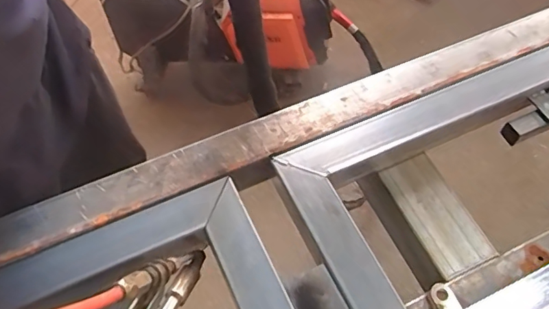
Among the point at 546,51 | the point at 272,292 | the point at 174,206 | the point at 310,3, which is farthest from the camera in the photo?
the point at 310,3

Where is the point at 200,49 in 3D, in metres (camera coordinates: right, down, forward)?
(-0.214, -0.303, 1.402)

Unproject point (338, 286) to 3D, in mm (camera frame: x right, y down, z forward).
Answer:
(52, 107, 392)

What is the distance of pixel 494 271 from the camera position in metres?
0.442

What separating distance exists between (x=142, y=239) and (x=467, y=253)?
0.295 meters

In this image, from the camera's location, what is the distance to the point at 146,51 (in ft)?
4.786

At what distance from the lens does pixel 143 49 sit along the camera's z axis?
1.462 metres

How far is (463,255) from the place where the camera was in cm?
44.9

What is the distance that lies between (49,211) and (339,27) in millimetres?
1321

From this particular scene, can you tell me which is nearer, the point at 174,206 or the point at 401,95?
the point at 174,206

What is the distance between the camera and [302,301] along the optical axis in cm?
38.5

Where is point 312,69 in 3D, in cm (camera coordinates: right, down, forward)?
(12.4, -27.6, 157.7)

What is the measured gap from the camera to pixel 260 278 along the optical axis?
394 millimetres

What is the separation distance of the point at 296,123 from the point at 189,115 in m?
1.169

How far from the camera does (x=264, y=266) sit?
0.399 metres

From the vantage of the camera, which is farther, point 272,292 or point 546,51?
point 546,51

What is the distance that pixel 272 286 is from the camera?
39.0cm

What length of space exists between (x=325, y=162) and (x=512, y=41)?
26.8 cm

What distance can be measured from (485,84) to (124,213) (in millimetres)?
385

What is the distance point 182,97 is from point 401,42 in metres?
0.816

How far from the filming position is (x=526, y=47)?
534mm

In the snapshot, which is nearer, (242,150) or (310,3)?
(242,150)

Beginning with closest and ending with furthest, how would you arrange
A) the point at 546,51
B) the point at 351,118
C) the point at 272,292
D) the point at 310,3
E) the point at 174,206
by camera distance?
the point at 272,292 < the point at 174,206 < the point at 351,118 < the point at 546,51 < the point at 310,3
